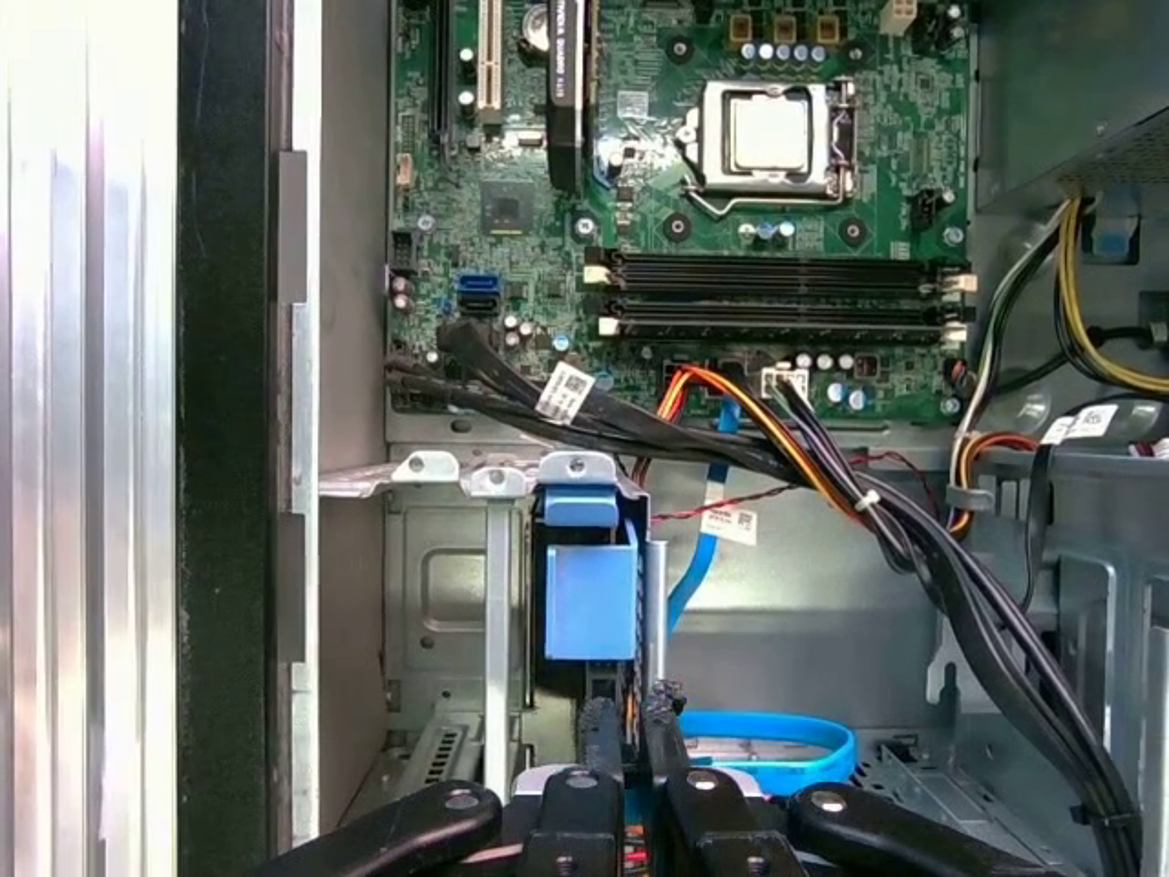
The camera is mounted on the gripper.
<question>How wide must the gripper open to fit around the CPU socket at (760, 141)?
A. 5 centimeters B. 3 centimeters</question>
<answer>A</answer>
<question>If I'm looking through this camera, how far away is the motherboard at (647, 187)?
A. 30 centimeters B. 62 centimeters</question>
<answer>A</answer>
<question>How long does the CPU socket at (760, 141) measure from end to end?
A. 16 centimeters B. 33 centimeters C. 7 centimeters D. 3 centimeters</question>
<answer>C</answer>
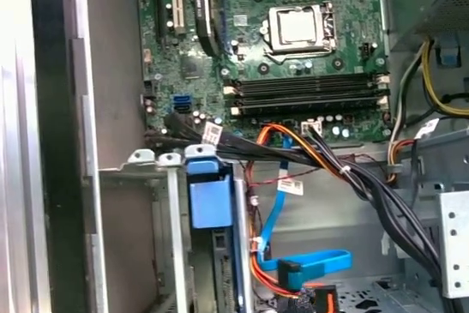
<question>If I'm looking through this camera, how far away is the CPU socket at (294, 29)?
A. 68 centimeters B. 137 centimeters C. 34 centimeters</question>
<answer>C</answer>
